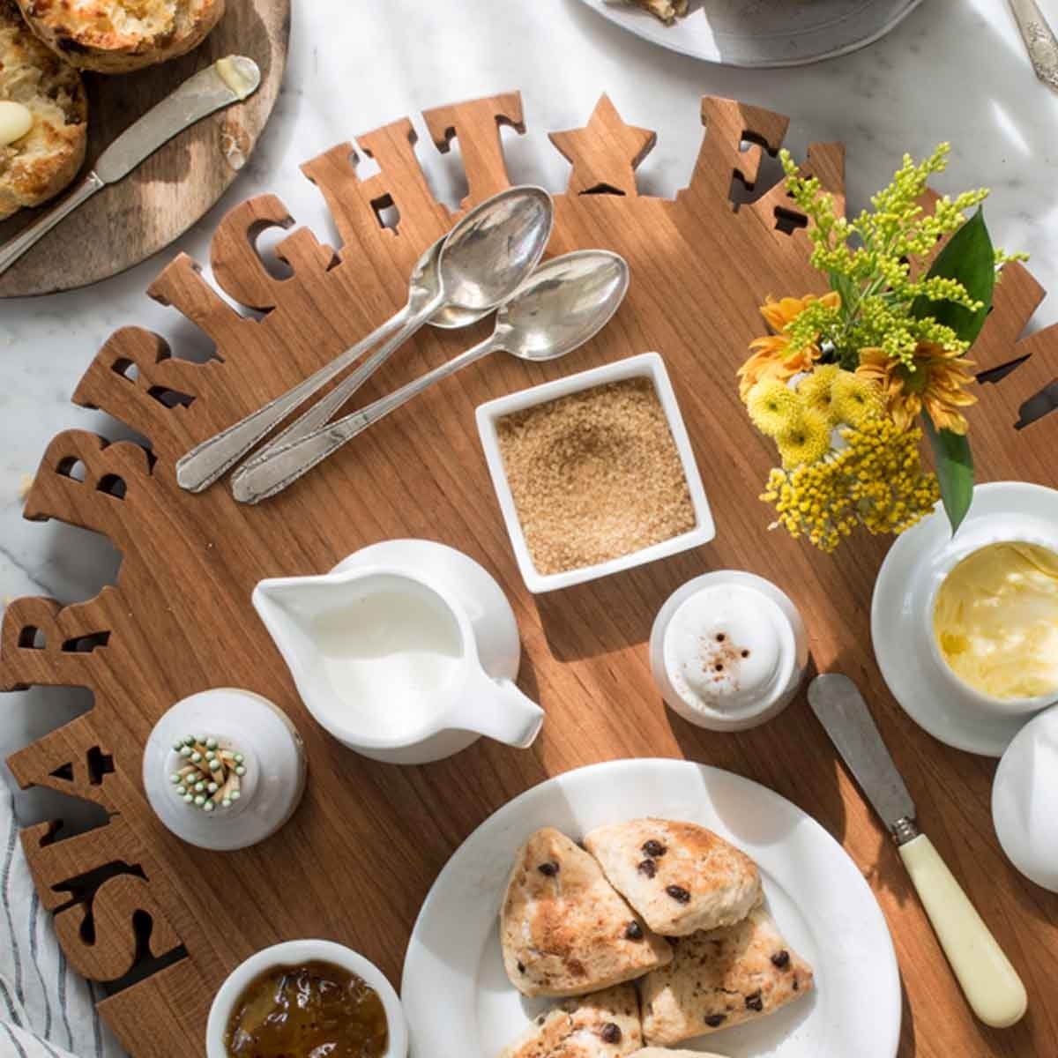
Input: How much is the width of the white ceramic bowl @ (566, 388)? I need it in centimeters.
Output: 8 cm
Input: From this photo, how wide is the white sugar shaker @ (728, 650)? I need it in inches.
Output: 2 in
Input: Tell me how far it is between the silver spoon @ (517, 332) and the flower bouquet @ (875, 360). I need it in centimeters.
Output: 16 cm
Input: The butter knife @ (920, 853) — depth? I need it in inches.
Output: 30 in
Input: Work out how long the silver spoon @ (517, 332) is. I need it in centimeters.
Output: 17 cm
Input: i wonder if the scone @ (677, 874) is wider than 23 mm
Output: Yes
